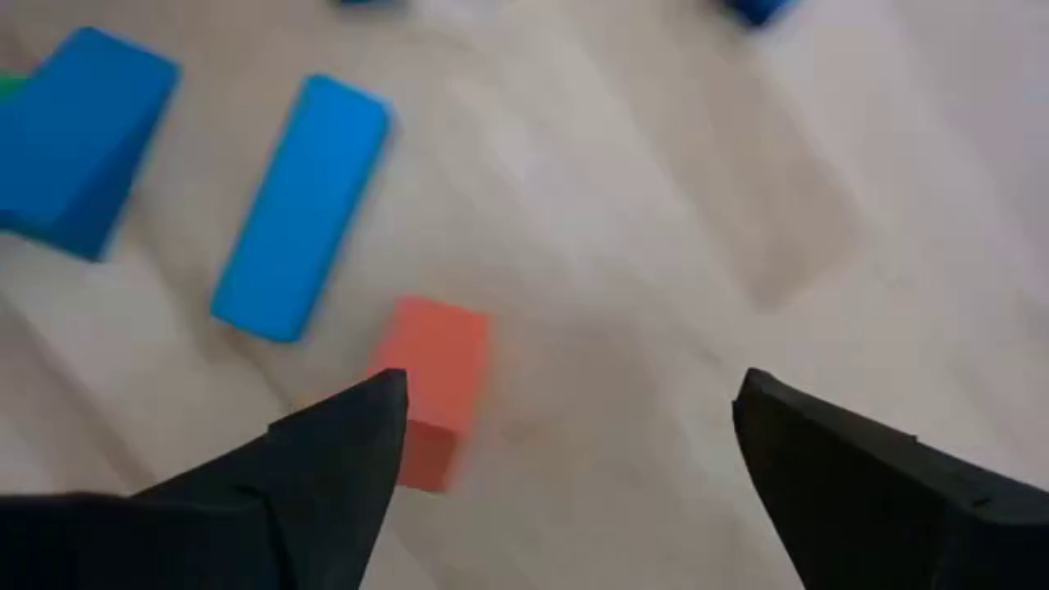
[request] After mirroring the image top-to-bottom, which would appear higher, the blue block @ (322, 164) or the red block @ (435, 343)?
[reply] the red block
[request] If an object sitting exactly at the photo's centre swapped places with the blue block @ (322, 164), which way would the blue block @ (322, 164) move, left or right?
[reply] right
